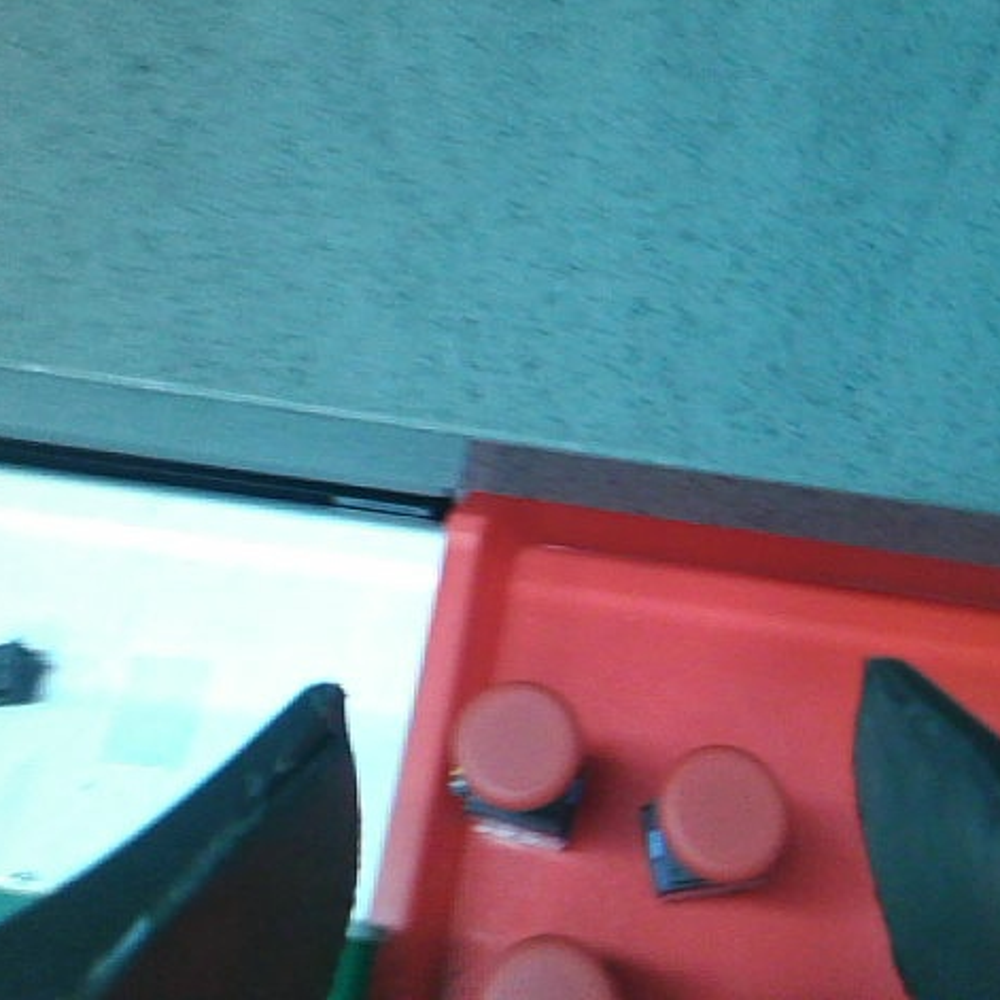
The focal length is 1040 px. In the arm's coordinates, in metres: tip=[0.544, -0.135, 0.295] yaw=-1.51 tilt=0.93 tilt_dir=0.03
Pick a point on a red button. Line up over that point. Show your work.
Red button: pixel (521, 750)
Where the gripper would land: (587, 980)
Gap right in the image ≈ -0.018 m
Gap up in the image ≈ 0.059 m
Image right, in the arm's axes = (cos(yaw), sin(yaw)) = (cos(-1.51), sin(-1.51)) = (0.061, -0.998)
Image up, in the arm's axes = (-sin(yaw), cos(yaw)) = (0.998, 0.061)
Move = gap right · image right + gap up · image up = -0.018 · (0.061, -0.998) + 0.059 · (0.998, 0.061) = (0.058, 0.022) m
Goal = tip + move = (0.544, -0.135) + (0.058, 0.022) = (0.602, -0.113) m
Length of the move = √(0.058² + 0.022²) = 0.062 m
Lined up to begin with (within 0.02 m)? 0.062 ≥ 0.02, so no
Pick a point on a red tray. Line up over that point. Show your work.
Red tray: pixel (680, 633)
Where the gripper would land: (587, 980)
Gap right in the image ≈ 0.039 m
Gap up in the image ≈ 0.129 m
Image right, in the arm's axes = (cos(yaw), sin(yaw)) = (cos(-1.51), sin(-1.51)) = (0.061, -0.998)
Image up, in the arm's axes = (-sin(yaw), cos(yaw)) = (0.998, 0.061)
Move = gap right · image right + gap up · image up = 0.039 · (0.061, -0.998) + 0.129 · (0.998, 0.061) = (0.131, -0.031) m
Goal = tip + move = (0.544, -0.135) + (0.131, -0.031) = (0.675, -0.166) m
Length of the move = √(0.131² + (-0.031)²) = 0.135 m
Lined up to begin with (within 0.02 m)? 0.135 ≥ 0.02, so no
